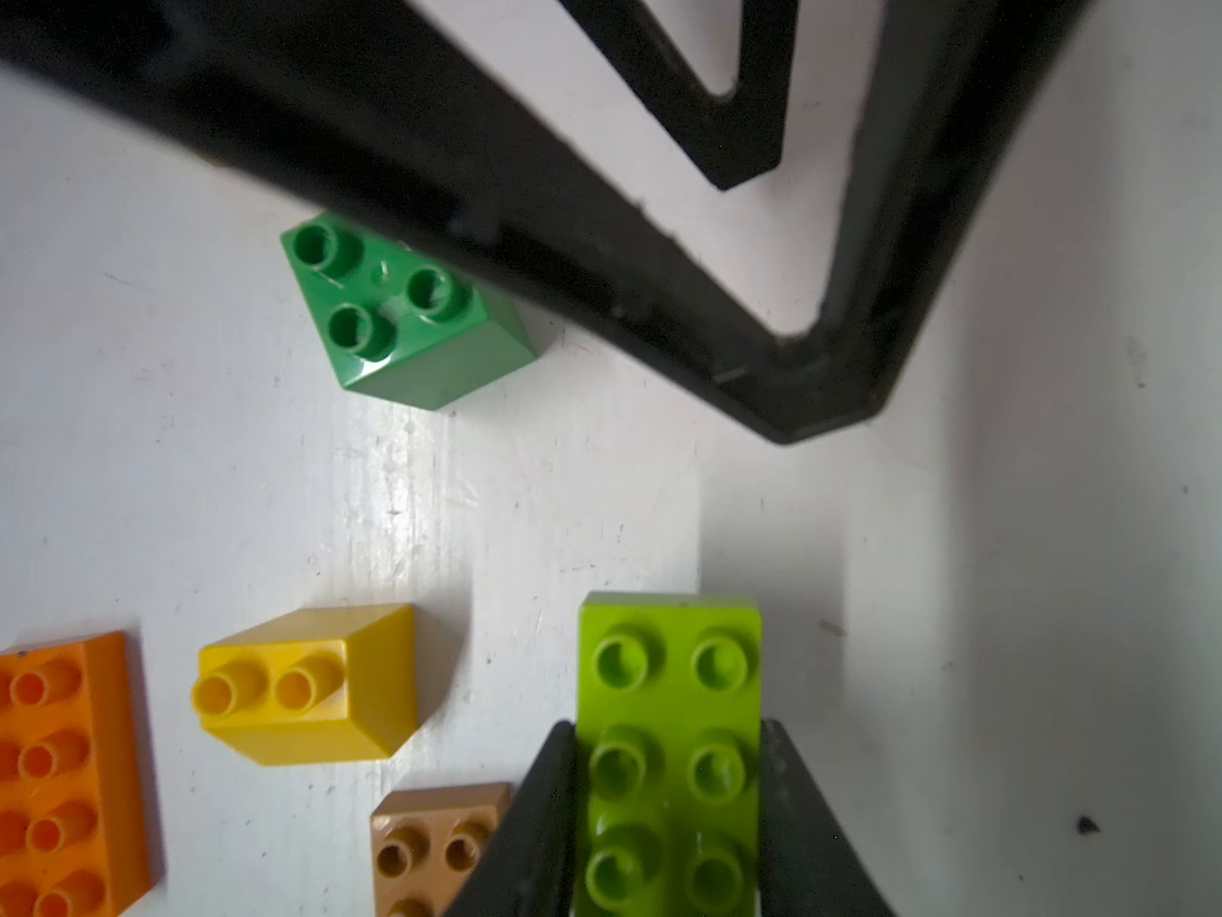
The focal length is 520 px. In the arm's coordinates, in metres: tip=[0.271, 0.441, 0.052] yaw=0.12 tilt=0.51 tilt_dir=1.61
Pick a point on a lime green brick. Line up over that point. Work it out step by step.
Lime green brick: pixel (667, 674)
Where the gripper would land: (663, 747)
Offset right in the picture ≈ 0.000 m
Offset up in the picture ≈ 0.017 m
Picture right, in the arm's axes = (cos(yaw), sin(yaw)) = (cos(0.12), sin(0.12)) = (0.993, 0.120)
Picture up, in the arm's axes = (-sin(yaw), cos(yaw)) = (-0.120, 0.993)
Move = offset right × picture right + offset up × picture up = 0.000 × (0.993, 0.120) + 0.017 × (-0.120, 0.993) = (-0.002, 0.017) m
New position = tip + move = (0.271, 0.441) + (-0.002, 0.017) = (0.269, 0.458) m
Length of the move = √((-0.002)² + 0.017²) = 0.017 m
Lined up already (within 0.02 m)? 0.017 < 0.02, so yes
